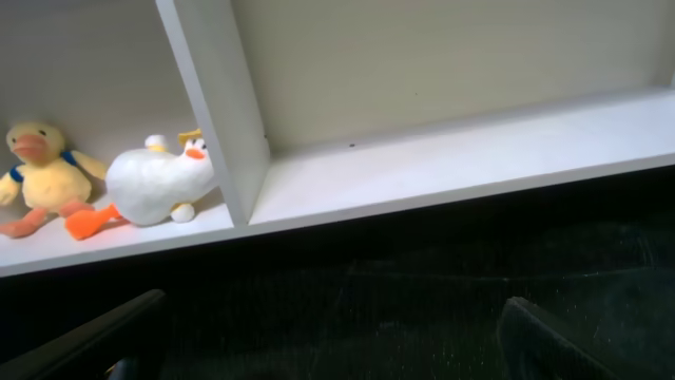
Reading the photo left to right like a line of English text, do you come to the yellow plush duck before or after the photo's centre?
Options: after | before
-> before
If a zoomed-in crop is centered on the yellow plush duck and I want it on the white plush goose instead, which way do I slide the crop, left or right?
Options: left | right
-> right
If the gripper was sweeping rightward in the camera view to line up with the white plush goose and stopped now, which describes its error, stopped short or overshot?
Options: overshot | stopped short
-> overshot
